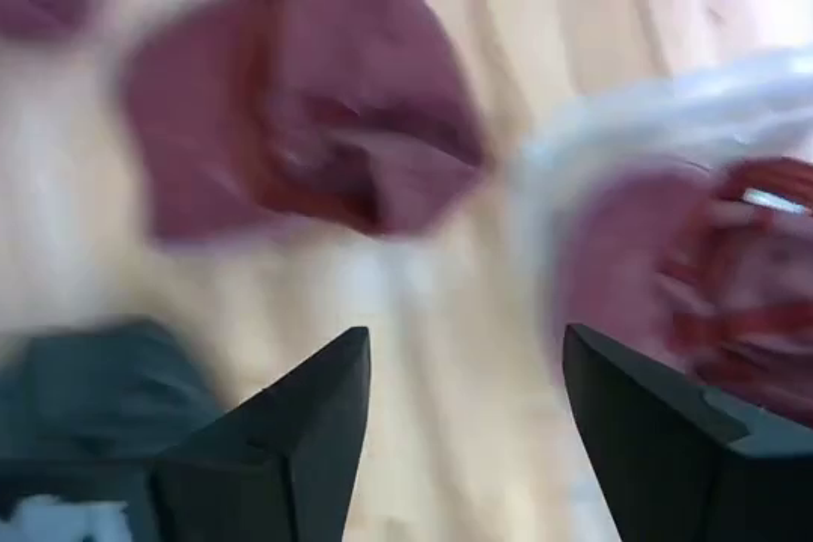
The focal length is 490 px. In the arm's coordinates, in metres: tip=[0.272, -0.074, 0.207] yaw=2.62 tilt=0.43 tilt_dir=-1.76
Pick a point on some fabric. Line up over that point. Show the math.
Fabric: at (300, 103)
Going straight down, the gripper lands at: (494, 311)
Gap right in the image ≈ -0.123 m
Gap up in the image ≈ 0.135 m
Image right, in the arm's axes = (cos(yaw), sin(yaw)) = (cos(2.62), sin(2.62)) = (-0.867, 0.498)
Image up, in the arm's axes = (-sin(yaw), cos(yaw)) = (-0.498, -0.867)
Move = gap right × image right + gap up × image up = -0.123 × (-0.867, 0.498) + 0.135 × (-0.498, -0.867) = (0.039, -0.178) m
Goal = tip + move = (0.272, -0.074) + (0.039, -0.178) = (0.311, -0.252) m
Distance to move = √(0.039² + (-0.178)²) = 0.182 m
Lined up already (within 0.02 m)? 0.182 ≥ 0.02, so no
